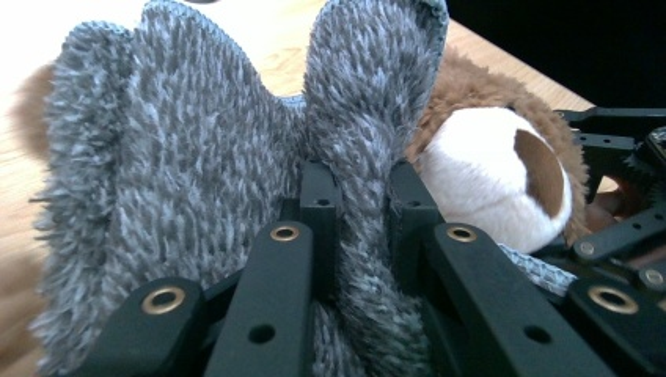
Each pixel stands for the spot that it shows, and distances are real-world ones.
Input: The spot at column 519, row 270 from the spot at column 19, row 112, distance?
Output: 30.1 centimetres.
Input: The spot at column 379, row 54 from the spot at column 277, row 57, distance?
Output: 24.5 centimetres.
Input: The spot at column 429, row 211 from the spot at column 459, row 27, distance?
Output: 42.5 centimetres.
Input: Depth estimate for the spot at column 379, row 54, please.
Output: 9.6 centimetres.
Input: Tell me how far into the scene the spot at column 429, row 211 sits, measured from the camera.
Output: 8.2 centimetres.
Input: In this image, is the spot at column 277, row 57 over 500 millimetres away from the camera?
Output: No.
